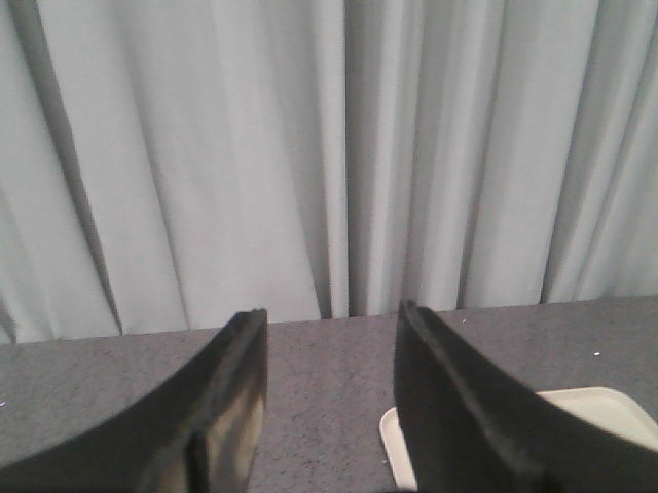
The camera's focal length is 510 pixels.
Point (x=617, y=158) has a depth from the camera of 28 in.
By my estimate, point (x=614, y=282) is 32 in from the camera.
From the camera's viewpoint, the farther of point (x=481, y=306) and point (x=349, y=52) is point (x=481, y=306).
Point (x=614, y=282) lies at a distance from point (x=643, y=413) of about 11 in.
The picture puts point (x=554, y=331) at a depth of 29 in.
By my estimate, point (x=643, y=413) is 23 in from the camera.
